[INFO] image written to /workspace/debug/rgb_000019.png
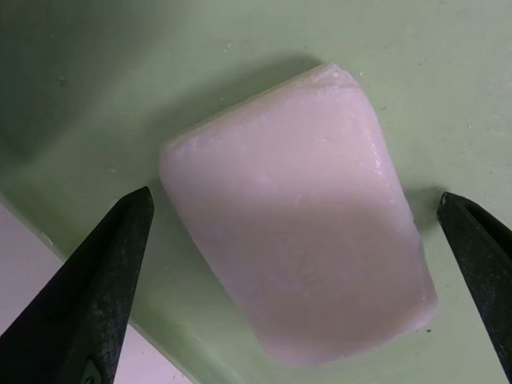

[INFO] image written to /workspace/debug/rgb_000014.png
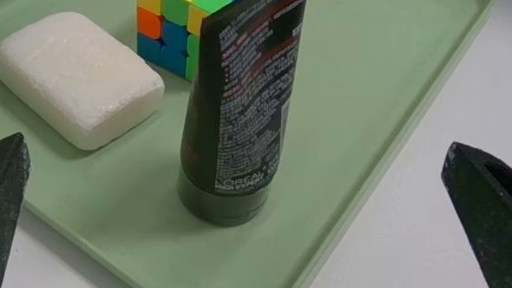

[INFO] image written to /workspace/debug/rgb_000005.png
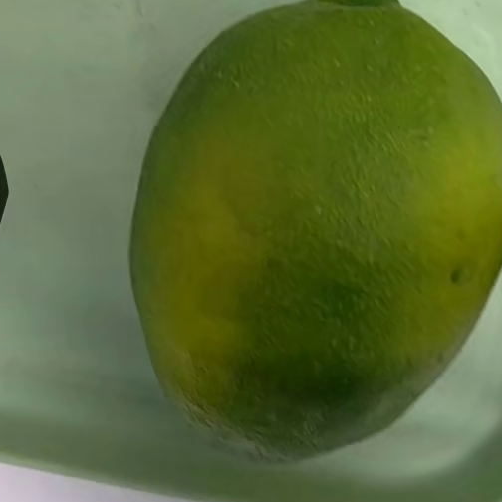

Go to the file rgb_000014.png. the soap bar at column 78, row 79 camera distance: 0.300 m
